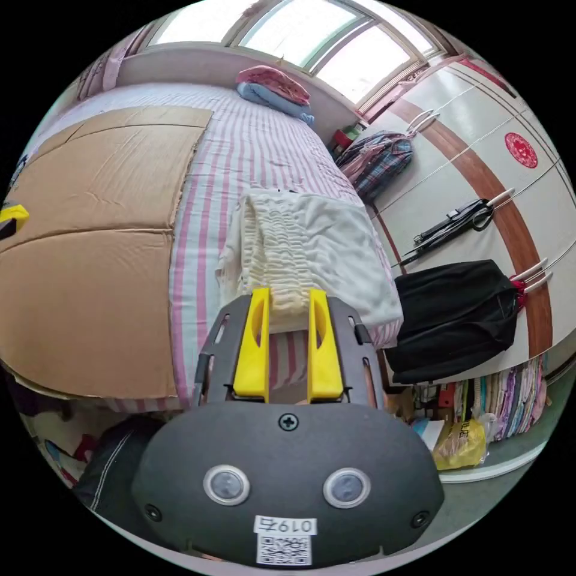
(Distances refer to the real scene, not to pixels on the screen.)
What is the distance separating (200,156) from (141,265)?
0.50 meters

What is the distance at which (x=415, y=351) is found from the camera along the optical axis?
1.19 metres

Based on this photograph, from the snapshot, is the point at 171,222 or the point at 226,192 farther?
the point at 226,192

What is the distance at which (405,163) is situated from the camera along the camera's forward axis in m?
1.24

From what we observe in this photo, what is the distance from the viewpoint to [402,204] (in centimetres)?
150.6

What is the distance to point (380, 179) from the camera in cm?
148.3

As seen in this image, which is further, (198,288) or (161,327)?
(198,288)

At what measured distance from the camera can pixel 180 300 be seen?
30.8cm

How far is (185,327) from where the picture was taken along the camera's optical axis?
0.30 meters

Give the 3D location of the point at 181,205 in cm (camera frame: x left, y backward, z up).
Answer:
(28.6, -37.2, 23.7)

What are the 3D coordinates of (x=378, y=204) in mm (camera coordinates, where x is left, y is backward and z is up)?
(-1138, -1765, 1101)

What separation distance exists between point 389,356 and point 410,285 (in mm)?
700

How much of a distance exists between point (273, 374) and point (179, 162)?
0.68 meters

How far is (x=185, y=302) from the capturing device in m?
0.31

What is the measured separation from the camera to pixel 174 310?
0.29m

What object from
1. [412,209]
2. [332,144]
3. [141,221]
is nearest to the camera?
[141,221]

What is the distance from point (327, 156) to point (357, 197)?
1.607ft

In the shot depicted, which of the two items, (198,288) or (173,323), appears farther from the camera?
(198,288)

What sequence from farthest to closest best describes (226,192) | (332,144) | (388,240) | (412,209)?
(332,144), (388,240), (412,209), (226,192)

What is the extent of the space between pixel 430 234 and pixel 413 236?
21.5 centimetres

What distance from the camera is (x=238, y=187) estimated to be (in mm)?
496

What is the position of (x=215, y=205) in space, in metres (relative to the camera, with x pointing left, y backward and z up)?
(0.208, -0.429, 0.254)

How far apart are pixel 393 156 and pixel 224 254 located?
2111 mm
